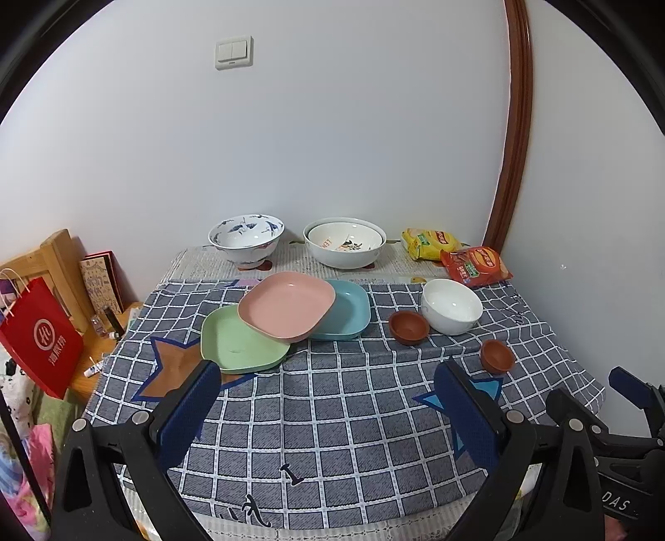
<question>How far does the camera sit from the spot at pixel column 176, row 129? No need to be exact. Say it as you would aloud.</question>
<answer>forty-seven centimetres</answer>
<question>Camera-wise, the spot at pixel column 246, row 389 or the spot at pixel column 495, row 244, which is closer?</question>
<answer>the spot at pixel column 246, row 389</answer>
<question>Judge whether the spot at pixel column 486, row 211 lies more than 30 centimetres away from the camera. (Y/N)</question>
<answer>Y</answer>
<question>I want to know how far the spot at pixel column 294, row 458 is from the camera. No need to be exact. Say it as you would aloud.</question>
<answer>twenty-six centimetres</answer>
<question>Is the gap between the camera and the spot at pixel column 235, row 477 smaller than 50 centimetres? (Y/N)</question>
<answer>Y</answer>
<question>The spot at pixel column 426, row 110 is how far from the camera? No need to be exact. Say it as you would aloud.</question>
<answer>fifty-two centimetres</answer>
